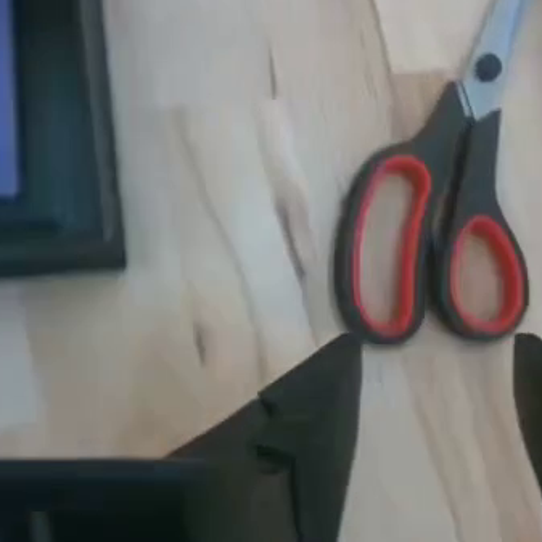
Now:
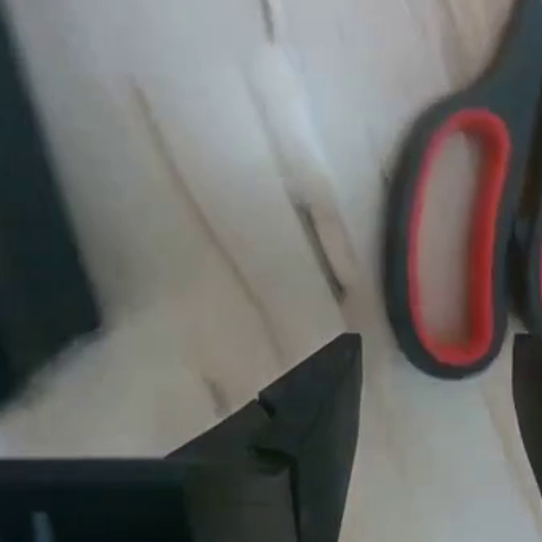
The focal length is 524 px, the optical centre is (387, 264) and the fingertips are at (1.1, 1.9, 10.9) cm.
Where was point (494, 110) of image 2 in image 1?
[421, 158]
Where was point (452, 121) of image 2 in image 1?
[391, 162]
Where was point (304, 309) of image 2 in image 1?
[275, 284]
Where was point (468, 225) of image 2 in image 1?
[399, 239]
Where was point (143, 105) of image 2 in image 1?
[181, 128]
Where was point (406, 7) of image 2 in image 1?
[366, 87]
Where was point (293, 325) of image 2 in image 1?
[265, 294]
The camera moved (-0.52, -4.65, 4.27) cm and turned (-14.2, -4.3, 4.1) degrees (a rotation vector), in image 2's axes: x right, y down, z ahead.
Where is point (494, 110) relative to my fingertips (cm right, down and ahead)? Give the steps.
Same point in image 1: (421, 158)
Lens distortion: small
With the camera's turn undone = (421, 158) rotated by (14.2, 4.3, -4.1) degrees = (452, 7)
Disparity in y = 7 - 110 = -103 px
Pixels from centre = 7 - 264 = -257 px
Depth = (focal length * move down - pixels from centre * move ahead) / disparity = (524 * (-4.65) - (-257) * 4.27) / (-103) = (-2436.6 - (-1097.39)) / (-103) = -1339.21 / (-103) = 13.0 cm
Right of the camera = (x - centre x) * depth / focal length = (494 - 387) * 13.0 / 524 = 2.7 cm
Down from the camera = (y - centre y) * depth / focal length = (110 - 264) * 13.0 / 524 = -3.8 cm
From the fingertips = (right, down, depth) - fingertips = (2.7, -3.8, 13.0) - (1.1, 1.9, 10.9) = (1.6, -5.7, 2.1) cm
Is that point where the fingertips would close? no
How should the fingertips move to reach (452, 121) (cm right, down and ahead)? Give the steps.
Same point in image 1: (391, 162)
Lens distortion: small
With the camera's turn undone = (391, 162) rotated by (14.2, 4.3, -4.1) degrees = (420, 15)
Disparity in y = 15 - 121 = -106 px
Pixels from centre = 15 - 264 = -249 px
Depth = (focal length * move down - pixels from centre * move ahead) / disparity = (524 * (-4.65) - (-249) * 4.27) / (-106) = (-2436.6 - (-1063.23)) / (-106) = -1373.37 / (-106) = 13.0 cm
Right of the camera = (x - centre x) * depth / focal length = (452 - 387) * 13.0 / 524 = 1.6 cm
Down from the camera = (y - centre y) * depth / focal length = (121 - 264) * 13.0 / 524 = -3.5 cm
From the fingertips = (right, down, depth) - fingertips = (1.6, -3.5, 13.0) - (1.1, 1.9, 10.9) = (0.5, -5.4, 2.1) cm
Is that point where the fingertips would close? no
